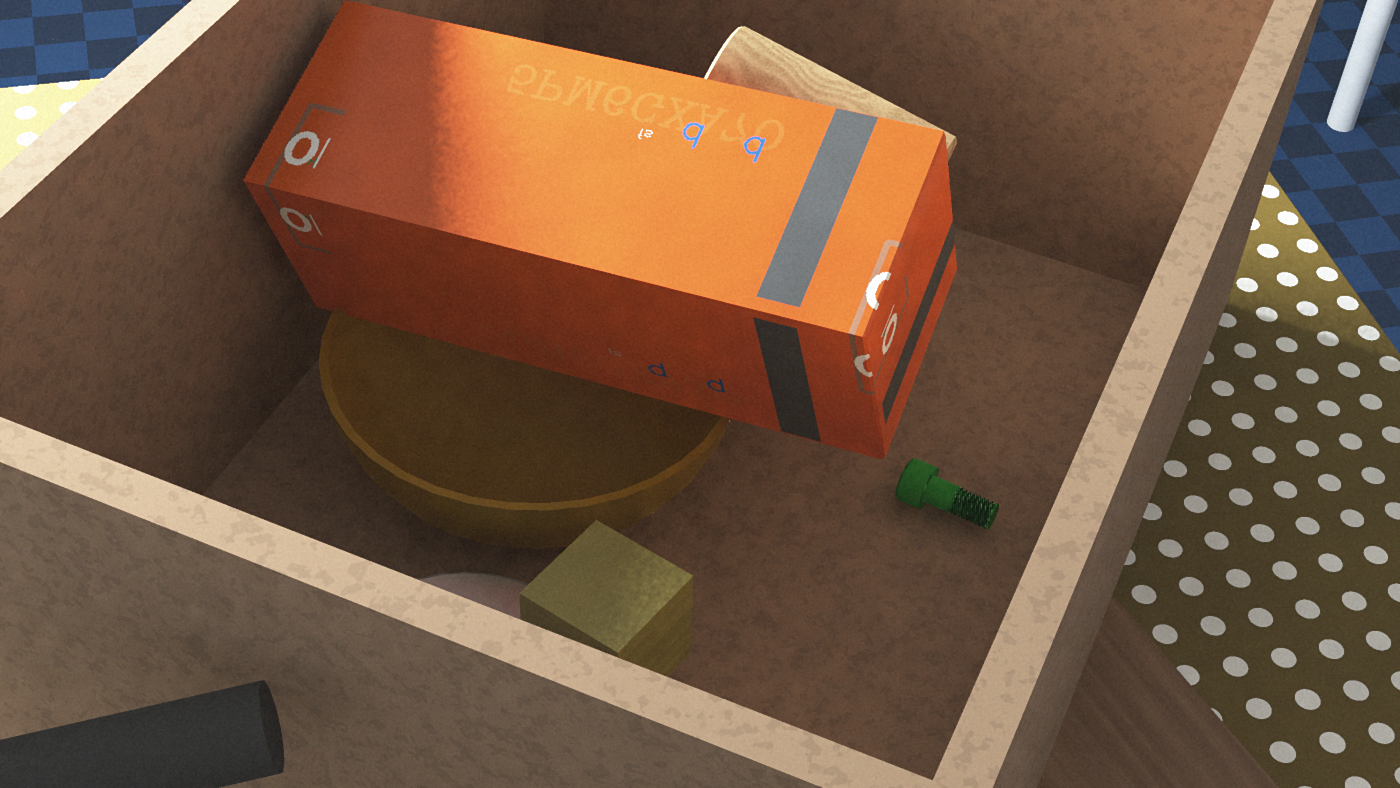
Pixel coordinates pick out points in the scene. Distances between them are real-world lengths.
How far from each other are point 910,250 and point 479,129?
0.136 meters

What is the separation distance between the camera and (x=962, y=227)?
0.834 metres

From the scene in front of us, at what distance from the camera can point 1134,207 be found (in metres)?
0.795

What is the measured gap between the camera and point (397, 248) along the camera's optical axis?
0.645 m

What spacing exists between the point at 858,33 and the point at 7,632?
39.9 cm

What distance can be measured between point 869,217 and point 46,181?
0.225m

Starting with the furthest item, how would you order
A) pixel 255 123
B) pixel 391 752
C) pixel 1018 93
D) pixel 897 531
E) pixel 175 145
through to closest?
1. pixel 1018 93
2. pixel 897 531
3. pixel 255 123
4. pixel 175 145
5. pixel 391 752

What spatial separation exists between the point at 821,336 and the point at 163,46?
0.673 ft

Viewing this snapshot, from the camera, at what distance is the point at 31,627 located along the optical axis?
53.2 centimetres

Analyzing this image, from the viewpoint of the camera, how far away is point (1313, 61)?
228.3 cm

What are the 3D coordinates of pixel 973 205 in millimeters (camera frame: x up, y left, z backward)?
(73, -106, -825)

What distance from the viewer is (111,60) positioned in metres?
2.145

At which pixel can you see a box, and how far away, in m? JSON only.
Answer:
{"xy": [615, 222], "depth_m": 0.615}

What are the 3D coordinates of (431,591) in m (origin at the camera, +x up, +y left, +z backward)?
(-0.044, 0.059, -0.470)

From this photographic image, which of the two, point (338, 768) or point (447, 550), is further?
point (447, 550)

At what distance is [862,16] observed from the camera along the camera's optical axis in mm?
790

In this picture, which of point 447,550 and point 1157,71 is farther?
point 1157,71

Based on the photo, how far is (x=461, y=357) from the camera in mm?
745
